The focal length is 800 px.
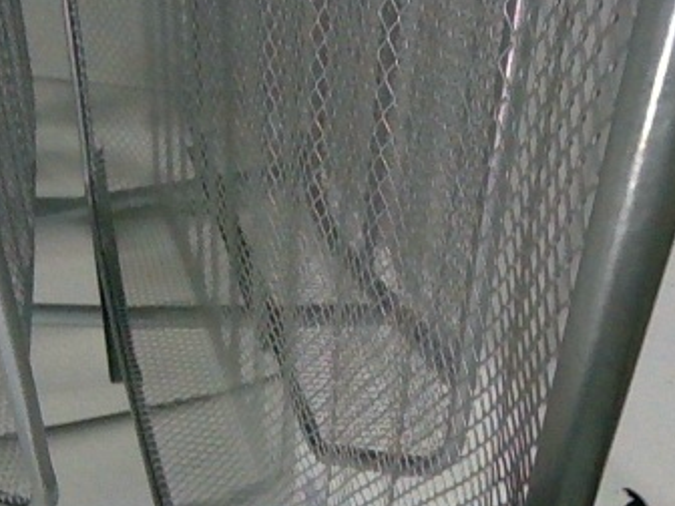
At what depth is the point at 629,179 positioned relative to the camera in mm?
67

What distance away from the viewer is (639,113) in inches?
2.61

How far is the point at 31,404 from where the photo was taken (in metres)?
0.201

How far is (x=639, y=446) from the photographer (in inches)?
9.40

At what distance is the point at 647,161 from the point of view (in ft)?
0.218

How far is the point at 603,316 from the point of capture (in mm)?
72

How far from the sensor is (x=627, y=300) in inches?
2.78
